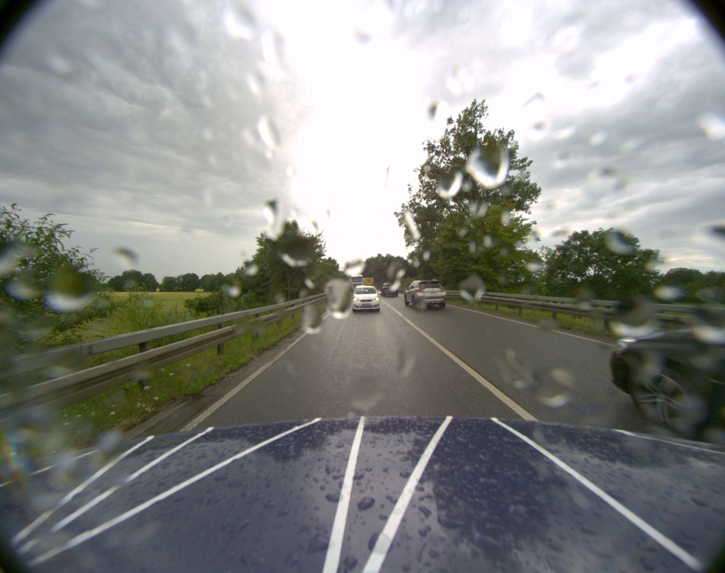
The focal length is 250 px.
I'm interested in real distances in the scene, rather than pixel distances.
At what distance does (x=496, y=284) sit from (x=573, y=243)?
687 inches

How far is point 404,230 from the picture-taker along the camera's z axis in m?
48.3

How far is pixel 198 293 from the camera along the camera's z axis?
22584mm

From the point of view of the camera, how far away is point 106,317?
420 centimetres

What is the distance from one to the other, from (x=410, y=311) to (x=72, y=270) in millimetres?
13193

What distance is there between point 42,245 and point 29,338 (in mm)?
1728

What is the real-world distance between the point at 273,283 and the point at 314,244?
27.3 ft

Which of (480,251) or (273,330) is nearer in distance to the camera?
(273,330)

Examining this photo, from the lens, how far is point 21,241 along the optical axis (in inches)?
145

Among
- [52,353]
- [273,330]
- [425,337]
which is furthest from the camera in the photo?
[273,330]

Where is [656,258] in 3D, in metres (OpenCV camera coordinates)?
(32.95, -3.49, 28.70)

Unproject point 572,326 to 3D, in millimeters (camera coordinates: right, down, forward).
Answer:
(7057, 1261, 8627)

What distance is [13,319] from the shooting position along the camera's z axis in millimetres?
3728

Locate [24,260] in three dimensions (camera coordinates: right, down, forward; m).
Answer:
(-5.05, -0.43, 3.79)

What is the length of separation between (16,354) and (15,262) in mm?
1295

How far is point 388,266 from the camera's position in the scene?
7813 cm

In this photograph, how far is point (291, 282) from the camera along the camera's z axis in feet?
88.0

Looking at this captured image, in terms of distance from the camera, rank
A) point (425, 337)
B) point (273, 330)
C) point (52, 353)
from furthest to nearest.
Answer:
point (273, 330) → point (425, 337) → point (52, 353)

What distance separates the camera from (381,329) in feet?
31.2

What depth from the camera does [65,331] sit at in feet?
14.3

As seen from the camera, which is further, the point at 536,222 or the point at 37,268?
the point at 536,222

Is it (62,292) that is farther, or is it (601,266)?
(601,266)

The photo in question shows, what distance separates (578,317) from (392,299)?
18483 millimetres
